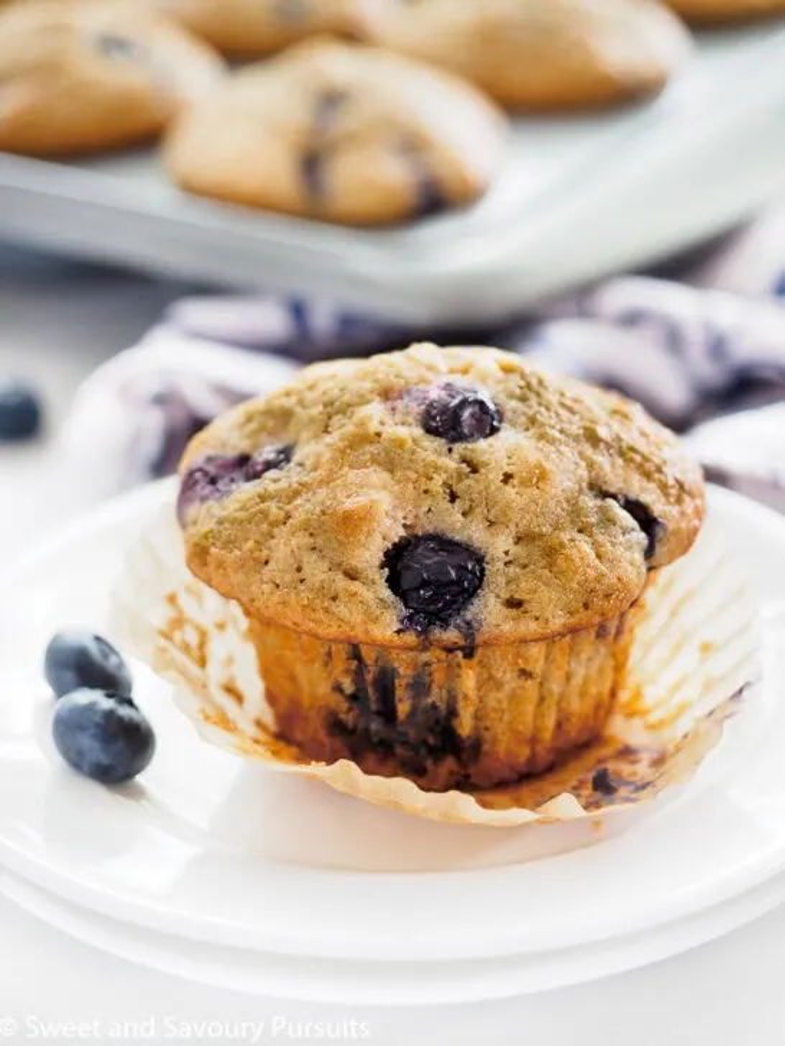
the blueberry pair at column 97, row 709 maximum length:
2.4 cm
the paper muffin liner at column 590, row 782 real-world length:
10.3 cm
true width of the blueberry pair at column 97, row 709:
1.3 cm
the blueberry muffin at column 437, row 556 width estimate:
7.7 cm
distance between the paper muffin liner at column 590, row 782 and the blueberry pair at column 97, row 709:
7.7 cm
